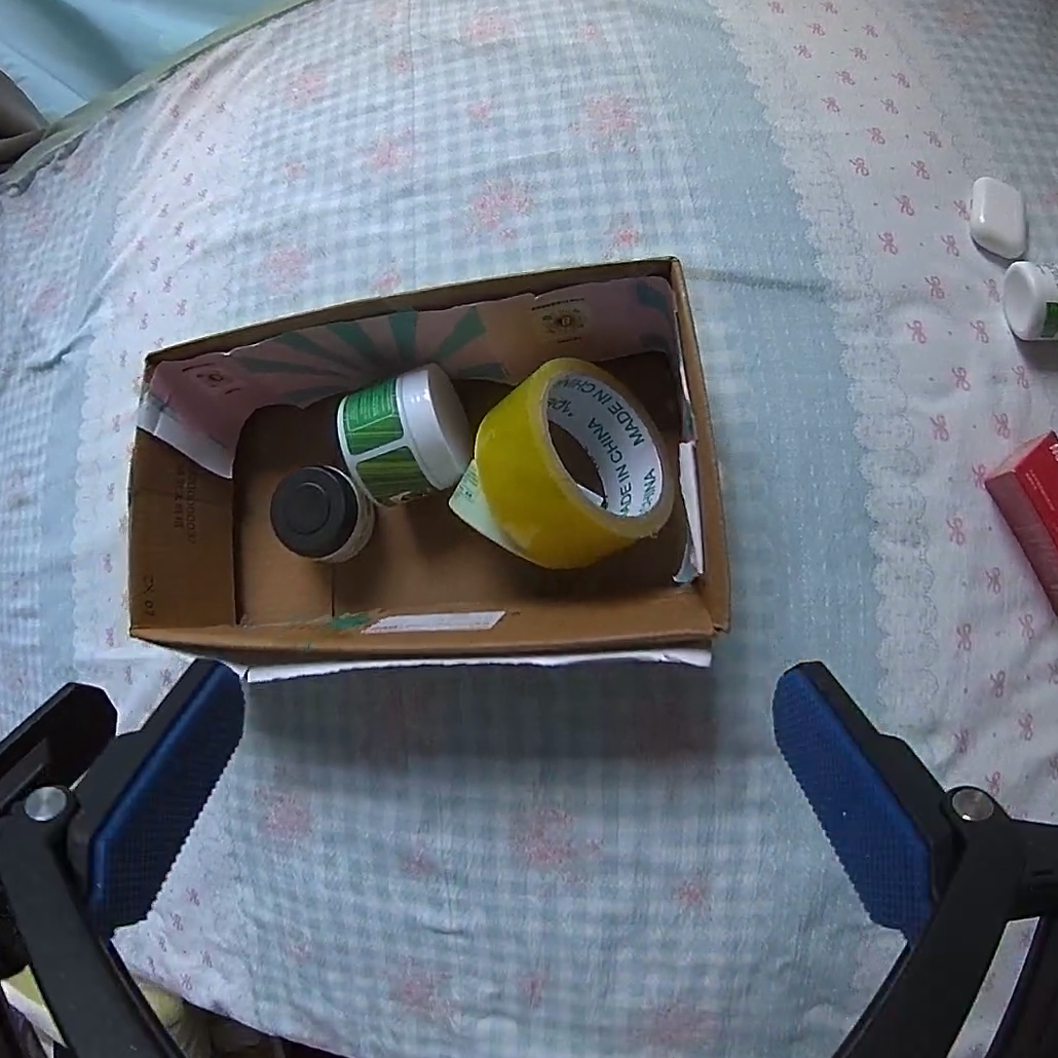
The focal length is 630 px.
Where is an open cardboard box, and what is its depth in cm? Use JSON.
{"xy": [154, 535], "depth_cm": 33.6}
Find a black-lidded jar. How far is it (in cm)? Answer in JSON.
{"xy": [315, 511], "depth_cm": 34.3}
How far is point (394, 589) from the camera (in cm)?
37.5
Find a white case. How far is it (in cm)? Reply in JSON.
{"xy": [996, 213], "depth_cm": 28.9}
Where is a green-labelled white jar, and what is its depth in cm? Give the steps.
Position in the image: (399, 436)
Endpoints: (343, 459), (466, 418)
Apparent size = √((466 − 343)² + (459 − 418)²) = 130 px
True size ≈ 6.9 cm
Depth = focal length × true size ÷ apparent size = 630 × 6.9 ÷ 130 = 33.4 cm
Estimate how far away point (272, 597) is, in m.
0.393
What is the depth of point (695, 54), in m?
0.378
